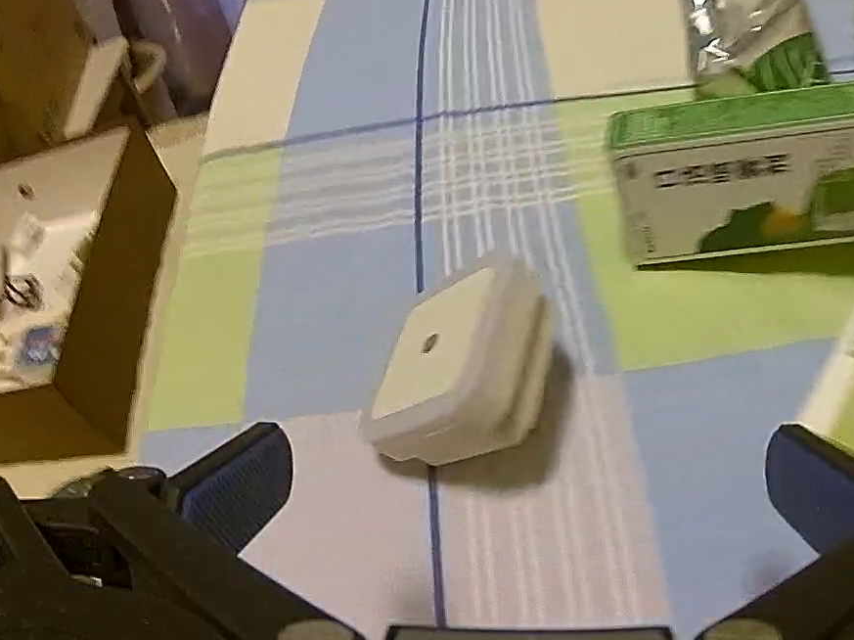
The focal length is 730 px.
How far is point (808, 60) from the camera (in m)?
0.330
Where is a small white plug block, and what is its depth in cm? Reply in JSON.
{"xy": [462, 373], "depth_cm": 21.1}
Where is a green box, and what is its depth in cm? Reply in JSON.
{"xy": [758, 174], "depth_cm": 25.8}
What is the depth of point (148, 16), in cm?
149.0
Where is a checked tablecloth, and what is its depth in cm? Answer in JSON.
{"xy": [347, 177], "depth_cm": 35.9}
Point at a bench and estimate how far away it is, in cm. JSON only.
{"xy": [369, 42], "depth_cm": 43.9}
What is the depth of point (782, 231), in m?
0.272
